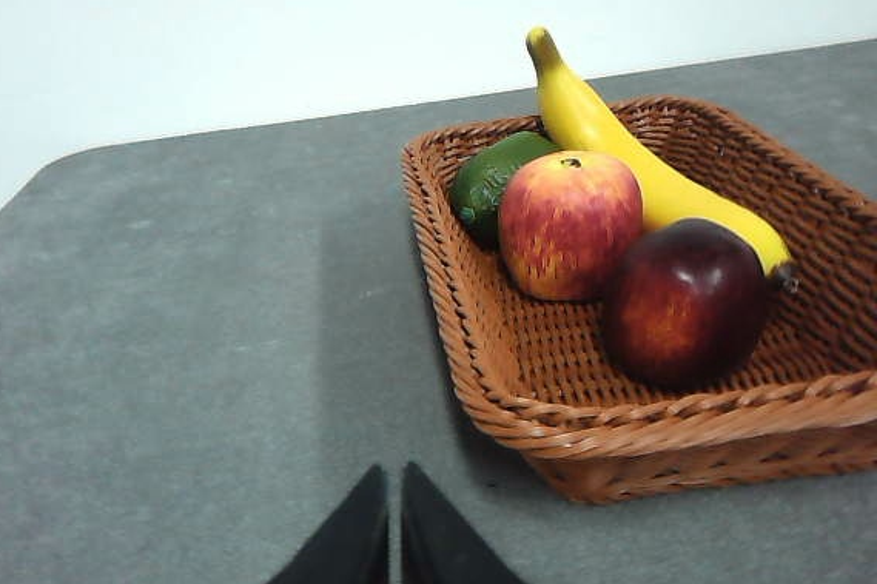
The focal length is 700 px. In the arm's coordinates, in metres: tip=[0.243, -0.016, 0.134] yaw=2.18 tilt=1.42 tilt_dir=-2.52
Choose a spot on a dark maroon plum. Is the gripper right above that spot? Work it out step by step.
Dark maroon plum: at (683, 302)
Spot straight below the gripper: below the image
Error right in the image ≈ 0.101 m
Error up in the image ≈ 0.138 m
Image right, in the arm's axes = (cos(yaw), sin(yaw)) = (cos(2.18), sin(2.18)) = (-0.572, 0.820)
Image up, in the arm's axes = (-sin(yaw), cos(yaw)) = (-0.820, -0.572)
Move = error right · image right + error up · image up = 0.101 · (-0.572, 0.820) + 0.138 · (-0.820, -0.572) = (-0.171, 0.004) m
Target = tip + move = (0.243, -0.016) + (-0.171, 0.004) = (0.072, -0.012) m
Distance to move = √((-0.171)² + 0.004²) = 0.171 m
Lined up (within 0.02 m)? 0.171 ≥ 0.02, so no
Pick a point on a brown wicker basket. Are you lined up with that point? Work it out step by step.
Brown wicker basket: at (631, 424)
Spot straight below the gripper: below the image
Error right in the image ≈ 0.063 m
Error up in the image ≈ 0.072 m
Image right, in the arm's axes = (cos(yaw), sin(yaw)) = (cos(2.18), sin(2.18)) = (-0.572, 0.820)
Image up, in the arm's axes = (-sin(yaw), cos(yaw)) = (-0.820, -0.572)
Move = error right · image right + error up · image up = 0.063 · (-0.572, 0.820) + 0.072 · (-0.820, -0.572) = (-0.095, 0.010) m
Target = tip + move = (0.243, -0.016) + (-0.095, 0.010) = (0.148, -0.006) m
Distance to move = √((-0.095)² + 0.010²) = 0.096 m
Lined up (within 0.02 m)? 0.096 ≥ 0.02, so no
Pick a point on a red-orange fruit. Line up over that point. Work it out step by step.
Red-orange fruit: at (569, 222)
Spot straight below the gripper: below the image
Error right in the image ≈ 0.074 m
Error up in the image ≈ 0.206 m
Image right, in the arm's axes = (cos(yaw), sin(yaw)) = (cos(2.18), sin(2.18)) = (-0.572, 0.820)
Image up, in the arm's axes = (-sin(yaw), cos(yaw)) = (-0.820, -0.572)
Move = error right · image right + error up · image up = 0.074 · (-0.572, 0.820) + 0.206 · (-0.820, -0.572) = (-0.211, -0.057) m
Target = tip + move = (0.243, -0.016) + (-0.211, -0.057) = (0.032, -0.073) m
Distance to move = √((-0.211)² + (-0.057)²) = 0.219 m
Lined up to begin with (within 0.02 m)? 0.219 ≥ 0.02, so no
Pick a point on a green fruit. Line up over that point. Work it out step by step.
Green fruit: at (492, 179)
Spot straight below the gripper: below the image
Error right in the image ≈ 0.047 m
Error up in the image ≈ 0.279 m
Image right, in the arm's axes = (cos(yaw), sin(yaw)) = (cos(2.18), sin(2.18)) = (-0.572, 0.820)
Image up, in the arm's axes = (-sin(yaw), cos(yaw)) = (-0.820, -0.572)
Move = error right · image right + error up · image up = 0.047 · (-0.572, 0.820) + 0.279 · (-0.820, -0.572) = (-0.256, -0.121) m
Target = tip + move = (0.243, -0.016) + (-0.256, -0.121) = (-0.013, -0.137) m
Distance to move = √((-0.256)² + (-0.121)²) = 0.283 m
Lined up to begin with (within 0.02 m)? 0.283 ≥ 0.02, so no
